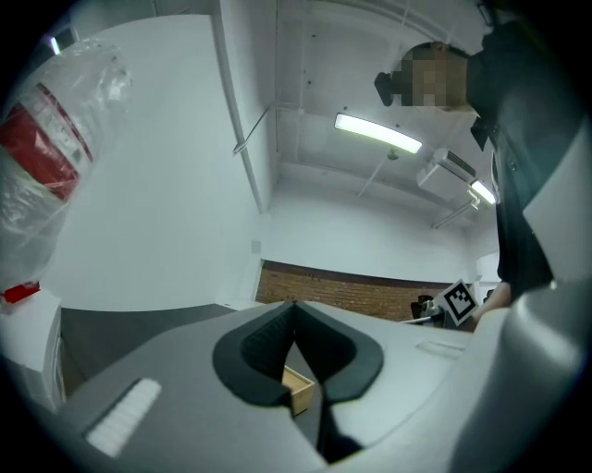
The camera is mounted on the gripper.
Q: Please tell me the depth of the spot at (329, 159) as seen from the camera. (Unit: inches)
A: About 87.9 inches.
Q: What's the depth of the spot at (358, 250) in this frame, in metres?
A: About 2.228 metres.
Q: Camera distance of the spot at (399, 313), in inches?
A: About 78.0 inches.
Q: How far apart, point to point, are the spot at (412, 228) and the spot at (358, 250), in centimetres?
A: About 150.0 centimetres.
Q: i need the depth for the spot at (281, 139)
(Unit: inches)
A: About 77.1 inches.
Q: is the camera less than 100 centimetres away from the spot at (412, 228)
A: No.
